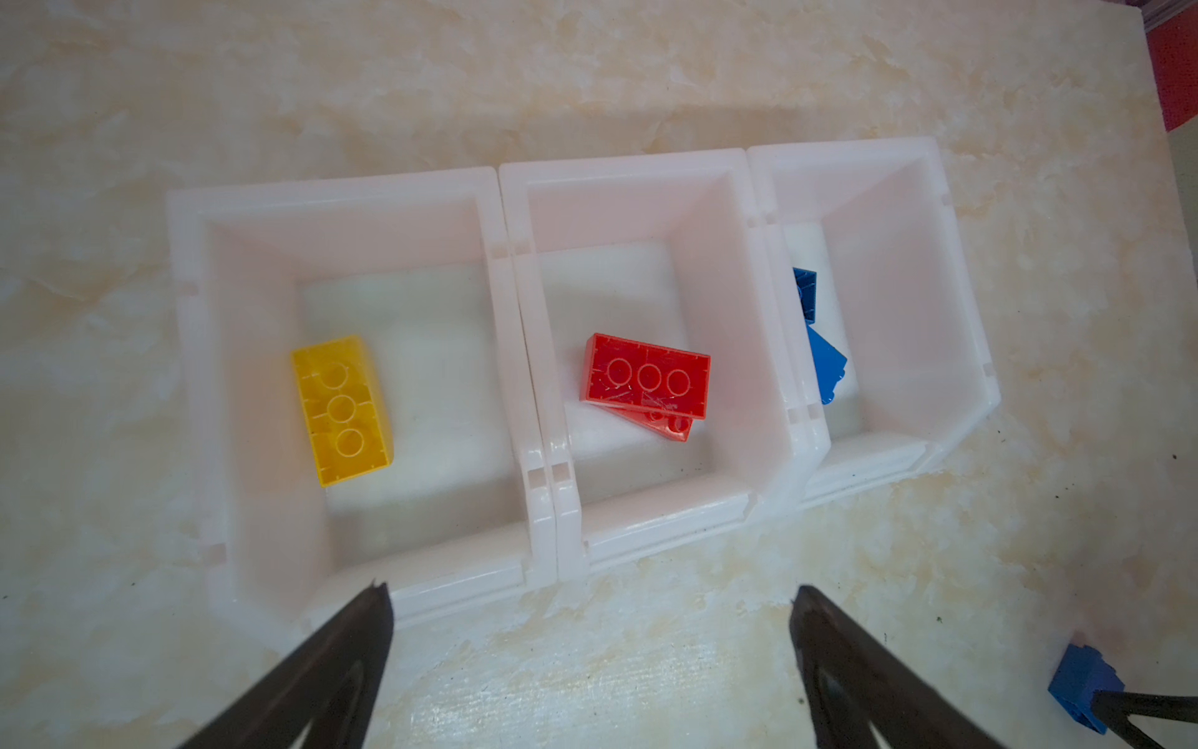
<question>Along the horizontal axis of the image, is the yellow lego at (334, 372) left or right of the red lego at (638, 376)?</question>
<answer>left</answer>
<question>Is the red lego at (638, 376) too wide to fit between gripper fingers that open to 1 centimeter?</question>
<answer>yes</answer>
